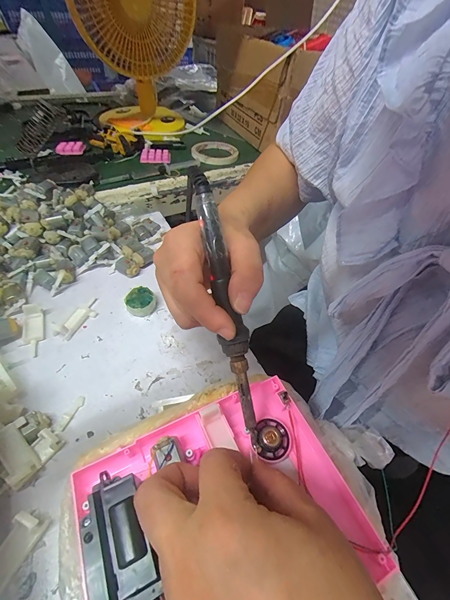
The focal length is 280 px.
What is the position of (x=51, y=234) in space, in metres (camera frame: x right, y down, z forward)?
(-0.220, -0.084, 0.358)

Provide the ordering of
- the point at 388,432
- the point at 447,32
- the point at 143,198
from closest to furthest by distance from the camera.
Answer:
the point at 447,32 < the point at 388,432 < the point at 143,198

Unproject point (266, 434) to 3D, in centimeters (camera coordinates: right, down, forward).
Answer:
(3.0, 9.9, 20.8)

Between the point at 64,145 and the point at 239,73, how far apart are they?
38.9cm

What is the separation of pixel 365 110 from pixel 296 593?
0.276 meters

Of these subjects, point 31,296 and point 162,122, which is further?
point 162,122

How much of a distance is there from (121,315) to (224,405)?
0.165 m

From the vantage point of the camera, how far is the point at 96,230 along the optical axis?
372 millimetres

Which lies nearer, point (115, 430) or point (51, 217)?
point (115, 430)

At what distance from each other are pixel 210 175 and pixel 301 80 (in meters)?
0.239

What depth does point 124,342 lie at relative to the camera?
0.981 feet

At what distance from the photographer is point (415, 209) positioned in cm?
17.8

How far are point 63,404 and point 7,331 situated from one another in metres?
0.101

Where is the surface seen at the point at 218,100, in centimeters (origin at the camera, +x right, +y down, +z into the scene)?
(-1.7, -51.2, 72.3)

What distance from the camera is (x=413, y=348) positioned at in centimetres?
18.4

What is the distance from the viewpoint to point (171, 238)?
7.62 inches

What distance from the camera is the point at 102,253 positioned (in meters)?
0.364

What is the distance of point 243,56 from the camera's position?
22.85 inches

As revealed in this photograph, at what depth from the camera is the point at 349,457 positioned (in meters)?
0.224

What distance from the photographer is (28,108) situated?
758mm

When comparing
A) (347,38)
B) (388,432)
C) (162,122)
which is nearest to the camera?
(347,38)

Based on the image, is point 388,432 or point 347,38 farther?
point 388,432

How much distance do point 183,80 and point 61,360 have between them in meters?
0.859
